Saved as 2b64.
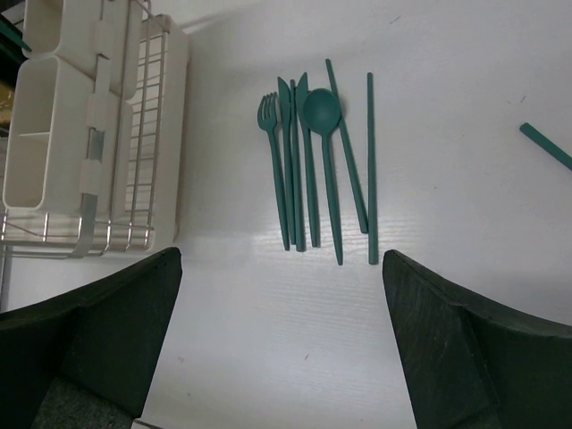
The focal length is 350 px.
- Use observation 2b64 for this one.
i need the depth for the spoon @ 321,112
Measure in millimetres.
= 356
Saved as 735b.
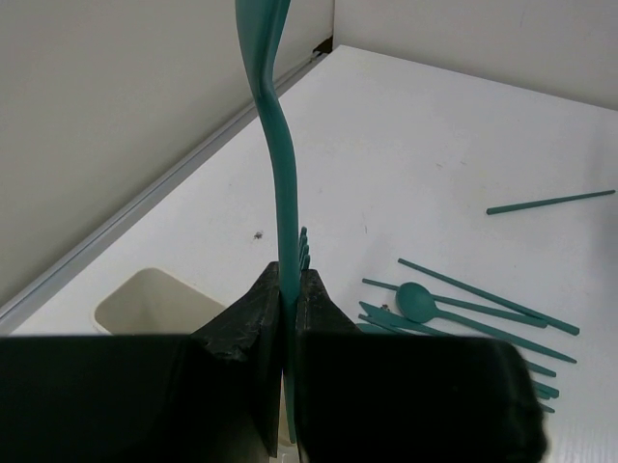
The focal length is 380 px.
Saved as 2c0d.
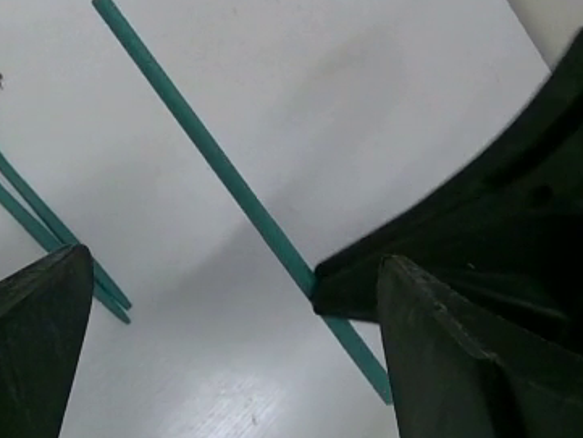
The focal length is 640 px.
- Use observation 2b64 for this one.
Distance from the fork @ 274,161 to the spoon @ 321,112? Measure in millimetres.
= 71
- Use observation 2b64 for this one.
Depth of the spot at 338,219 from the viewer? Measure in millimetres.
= 345
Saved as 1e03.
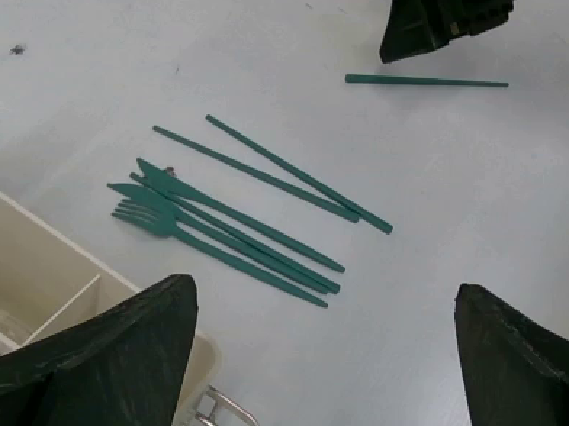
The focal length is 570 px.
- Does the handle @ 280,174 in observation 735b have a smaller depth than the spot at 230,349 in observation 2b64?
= yep
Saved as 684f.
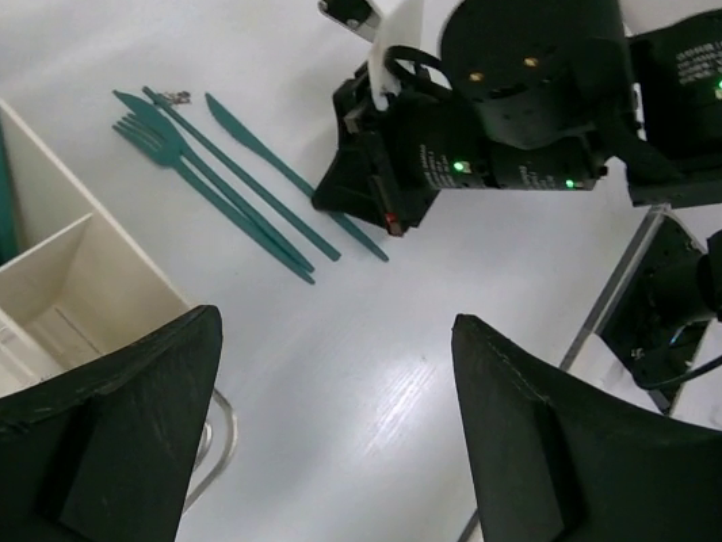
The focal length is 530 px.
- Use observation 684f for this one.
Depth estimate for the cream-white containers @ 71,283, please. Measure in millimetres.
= 226
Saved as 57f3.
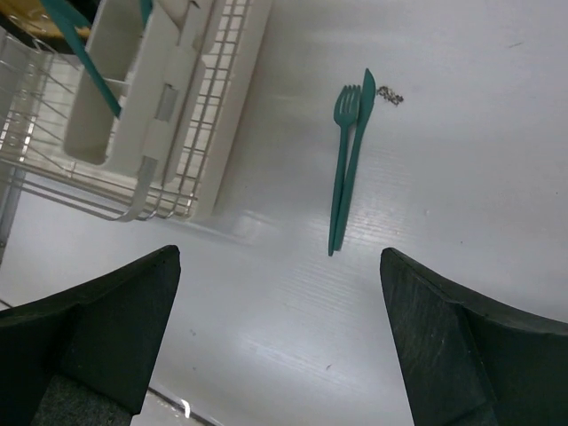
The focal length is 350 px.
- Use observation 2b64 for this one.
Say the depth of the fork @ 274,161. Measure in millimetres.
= 381
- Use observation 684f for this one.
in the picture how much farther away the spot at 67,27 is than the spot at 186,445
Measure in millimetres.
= 242
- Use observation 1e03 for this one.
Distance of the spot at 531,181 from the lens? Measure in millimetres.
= 542
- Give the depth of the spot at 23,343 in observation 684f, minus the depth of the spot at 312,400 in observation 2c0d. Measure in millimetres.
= -300
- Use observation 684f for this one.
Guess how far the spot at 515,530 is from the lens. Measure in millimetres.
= 89
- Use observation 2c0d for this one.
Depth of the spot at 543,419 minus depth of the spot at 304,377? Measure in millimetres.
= -390
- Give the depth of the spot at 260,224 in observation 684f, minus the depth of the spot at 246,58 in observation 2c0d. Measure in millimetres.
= -96
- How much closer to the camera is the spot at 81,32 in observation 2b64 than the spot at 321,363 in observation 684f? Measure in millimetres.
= 90
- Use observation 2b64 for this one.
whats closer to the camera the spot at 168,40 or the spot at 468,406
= spot at 468,406
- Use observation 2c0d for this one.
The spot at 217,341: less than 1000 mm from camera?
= yep
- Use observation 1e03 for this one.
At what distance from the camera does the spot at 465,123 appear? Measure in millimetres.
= 564
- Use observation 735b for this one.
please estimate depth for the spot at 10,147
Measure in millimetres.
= 359
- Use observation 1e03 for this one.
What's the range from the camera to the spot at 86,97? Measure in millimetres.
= 496
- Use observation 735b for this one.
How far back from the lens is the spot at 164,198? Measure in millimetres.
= 498
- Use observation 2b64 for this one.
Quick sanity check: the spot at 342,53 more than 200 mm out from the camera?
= yep
